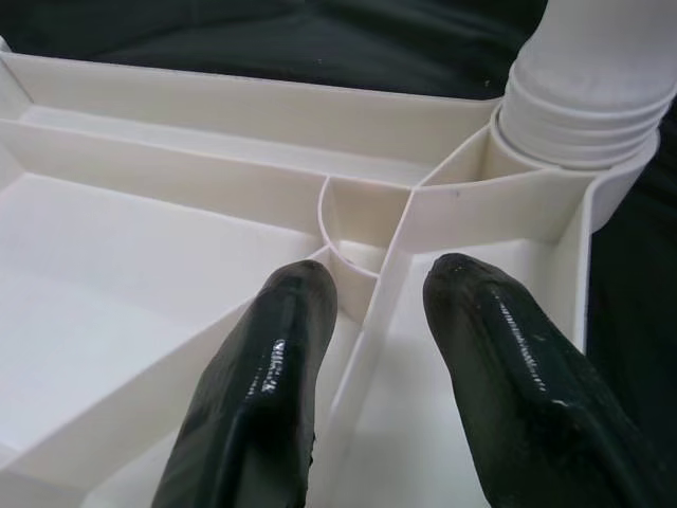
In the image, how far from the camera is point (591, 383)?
0.209 feet

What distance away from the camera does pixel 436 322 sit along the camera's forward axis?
0.277 feet

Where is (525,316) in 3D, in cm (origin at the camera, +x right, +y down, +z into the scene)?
(2.8, 1.0, 6.6)

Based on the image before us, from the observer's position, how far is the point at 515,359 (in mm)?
63

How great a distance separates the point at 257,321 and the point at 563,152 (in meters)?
0.142

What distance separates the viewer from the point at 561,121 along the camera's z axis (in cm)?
14.8

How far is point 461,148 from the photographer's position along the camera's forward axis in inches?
7.81

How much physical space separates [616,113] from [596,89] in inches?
0.41

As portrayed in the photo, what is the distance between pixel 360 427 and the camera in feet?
0.409

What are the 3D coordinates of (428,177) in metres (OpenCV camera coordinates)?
(0.038, -0.033, 0.189)

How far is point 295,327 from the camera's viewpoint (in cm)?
6.9

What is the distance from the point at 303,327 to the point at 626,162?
0.141 meters

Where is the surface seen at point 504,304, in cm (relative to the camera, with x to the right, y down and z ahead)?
(2.6, 0.8, 6.8)

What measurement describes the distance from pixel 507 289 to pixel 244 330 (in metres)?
0.043

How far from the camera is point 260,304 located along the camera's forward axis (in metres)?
0.075

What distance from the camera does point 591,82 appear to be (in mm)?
139

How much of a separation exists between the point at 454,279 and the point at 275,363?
0.121ft
